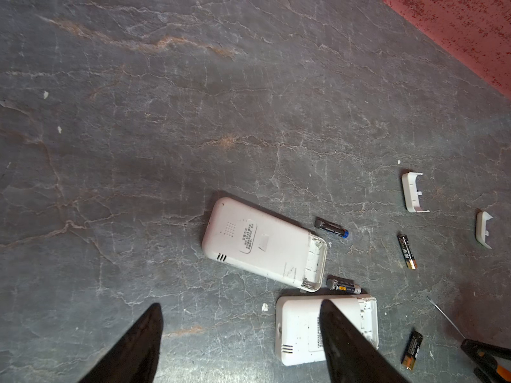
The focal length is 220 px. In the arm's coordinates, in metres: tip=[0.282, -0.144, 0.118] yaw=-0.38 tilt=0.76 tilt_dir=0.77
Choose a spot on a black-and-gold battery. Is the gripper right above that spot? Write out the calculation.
Black-and-gold battery: pixel (415, 343)
Where the gripper would land: (194, 276)
Error right in the image ≈ 0.274 m
Error up in the image ≈ -0.088 m
Image right, in the arm's axes = (cos(yaw), sin(yaw)) = (cos(-0.38), sin(-0.38)) = (0.929, -0.371)
Image up, in the arm's axes = (-sin(yaw), cos(yaw)) = (0.371, 0.929)
Move = error right * image right + error up * image up = 0.274 * (0.929, -0.371) + (-0.088) * (0.371, 0.929) = (0.222, -0.183) m
New position = tip + move = (0.282, -0.144) + (0.222, -0.183) = (0.504, -0.327) m
Distance to move = sqrt(0.222^2 + (-0.183)^2) = 0.288 m
Lined up (within 0.02 m)? 0.288 >= 0.02, so no
